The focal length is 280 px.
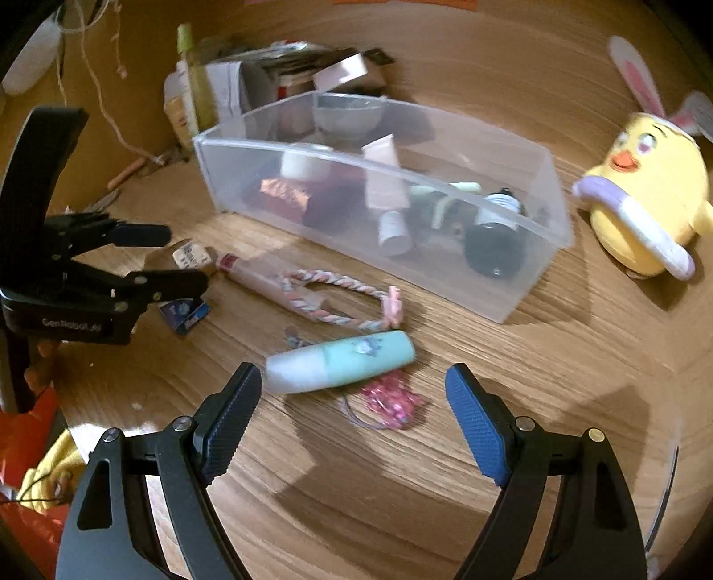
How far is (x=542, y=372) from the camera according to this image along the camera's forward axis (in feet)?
0.43

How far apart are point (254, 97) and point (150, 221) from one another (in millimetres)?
193

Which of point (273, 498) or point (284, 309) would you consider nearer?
point (273, 498)

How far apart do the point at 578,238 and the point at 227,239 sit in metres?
0.34

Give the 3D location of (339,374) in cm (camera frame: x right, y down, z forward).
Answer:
(-0.5, 3.5, 11.8)

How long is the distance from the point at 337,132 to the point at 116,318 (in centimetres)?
29.0

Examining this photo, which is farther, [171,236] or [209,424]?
[171,236]

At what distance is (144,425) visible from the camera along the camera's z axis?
0.361 ft

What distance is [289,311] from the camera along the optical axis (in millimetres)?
161

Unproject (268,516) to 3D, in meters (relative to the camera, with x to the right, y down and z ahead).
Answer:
(-0.037, 0.098, 0.090)

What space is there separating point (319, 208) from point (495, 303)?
0.12 meters

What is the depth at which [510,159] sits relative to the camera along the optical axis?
201 mm

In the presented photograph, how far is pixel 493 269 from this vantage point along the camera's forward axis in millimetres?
127

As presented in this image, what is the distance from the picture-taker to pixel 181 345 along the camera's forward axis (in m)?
0.14

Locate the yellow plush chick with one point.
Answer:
(646,196)

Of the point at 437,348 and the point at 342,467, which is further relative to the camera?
the point at 437,348

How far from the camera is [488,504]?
3.53 inches

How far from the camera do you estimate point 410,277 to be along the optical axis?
0.17 m
